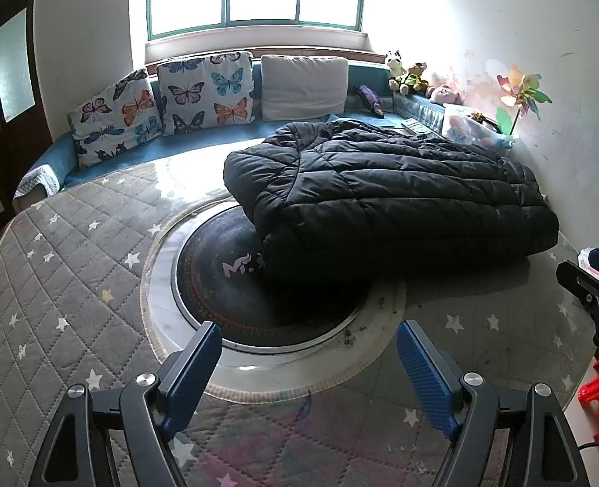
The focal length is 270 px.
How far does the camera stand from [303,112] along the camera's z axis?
1.895 m

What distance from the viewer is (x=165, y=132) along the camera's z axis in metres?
1.596

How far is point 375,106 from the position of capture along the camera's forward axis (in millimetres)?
2128

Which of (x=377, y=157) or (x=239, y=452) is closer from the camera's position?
(x=239, y=452)

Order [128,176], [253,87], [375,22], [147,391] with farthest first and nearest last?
[375,22]
[253,87]
[128,176]
[147,391]

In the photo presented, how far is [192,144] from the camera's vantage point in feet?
4.994

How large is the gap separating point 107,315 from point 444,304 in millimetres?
479

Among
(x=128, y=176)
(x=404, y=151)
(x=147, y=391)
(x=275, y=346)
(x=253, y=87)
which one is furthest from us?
(x=253, y=87)

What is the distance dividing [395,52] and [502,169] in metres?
2.619

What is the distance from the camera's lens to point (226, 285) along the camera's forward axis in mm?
355

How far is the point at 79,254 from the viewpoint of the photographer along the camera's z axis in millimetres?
373

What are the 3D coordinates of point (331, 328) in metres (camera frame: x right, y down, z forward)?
(0.038, 0.103, 0.314)

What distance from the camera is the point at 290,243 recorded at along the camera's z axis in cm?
29.1

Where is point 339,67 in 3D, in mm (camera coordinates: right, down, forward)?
(315, -1429, 1853)

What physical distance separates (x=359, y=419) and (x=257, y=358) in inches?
5.16

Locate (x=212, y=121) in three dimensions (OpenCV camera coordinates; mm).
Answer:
(-600, -832, 1652)

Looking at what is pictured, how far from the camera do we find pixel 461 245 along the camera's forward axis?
1.080ft

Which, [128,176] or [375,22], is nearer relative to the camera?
[128,176]

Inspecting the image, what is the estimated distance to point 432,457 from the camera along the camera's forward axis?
194 mm

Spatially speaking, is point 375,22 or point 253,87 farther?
point 375,22

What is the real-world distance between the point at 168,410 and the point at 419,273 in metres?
0.350

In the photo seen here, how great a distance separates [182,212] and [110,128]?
158.3 cm

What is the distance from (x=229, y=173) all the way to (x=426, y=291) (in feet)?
1.100
